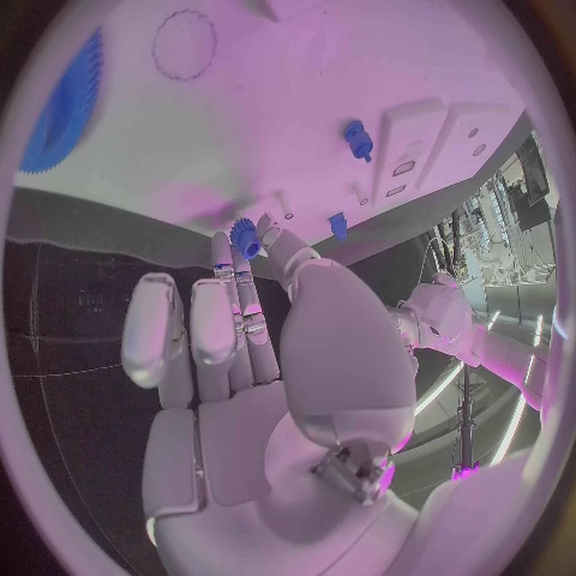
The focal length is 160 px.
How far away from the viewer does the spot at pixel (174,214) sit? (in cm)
10.2
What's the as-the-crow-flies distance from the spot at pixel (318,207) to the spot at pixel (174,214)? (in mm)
140
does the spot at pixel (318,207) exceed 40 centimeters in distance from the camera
No
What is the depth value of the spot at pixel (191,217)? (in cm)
11.4
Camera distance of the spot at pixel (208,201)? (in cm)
10.6
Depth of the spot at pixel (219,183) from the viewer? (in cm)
9.5
